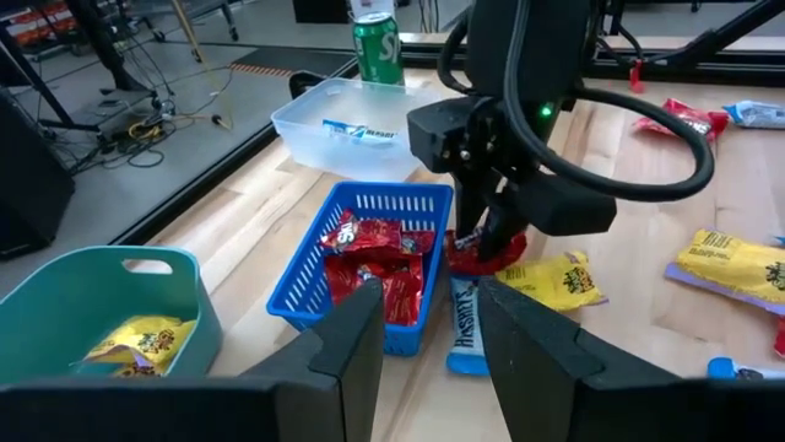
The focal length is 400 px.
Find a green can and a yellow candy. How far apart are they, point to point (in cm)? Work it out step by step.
Green can: at (377, 41), depth ≈ 54.9 cm
Yellow candy: at (734, 263), depth ≈ 29.1 cm
Difference in the image plane ≈ 39.6 cm
Depth difference = 54.9 − 29.1 = 25.8 cm
Straight-line distance = √(difference in the image plane² + depth difference²) = √(39.6² + 25.8²) = 47.3 cm
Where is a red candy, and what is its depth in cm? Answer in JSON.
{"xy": [707, 122], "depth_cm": 43.8}
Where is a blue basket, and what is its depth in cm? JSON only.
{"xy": [412, 203], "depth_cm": 36.5}
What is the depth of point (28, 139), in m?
2.116
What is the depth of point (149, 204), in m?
2.141
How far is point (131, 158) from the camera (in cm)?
257.1
